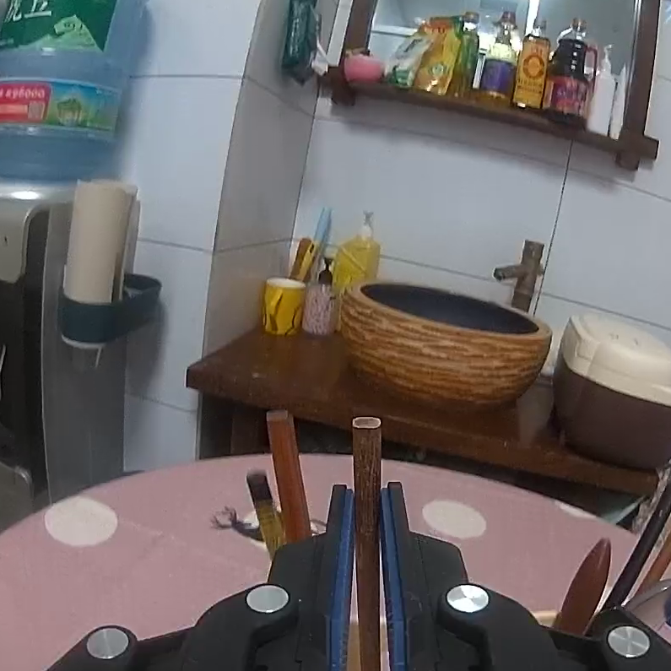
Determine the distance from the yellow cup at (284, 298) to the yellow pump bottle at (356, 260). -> 7.3 inches
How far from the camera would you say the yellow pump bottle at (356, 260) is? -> 44.0 inches
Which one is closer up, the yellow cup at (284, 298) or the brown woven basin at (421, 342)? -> the brown woven basin
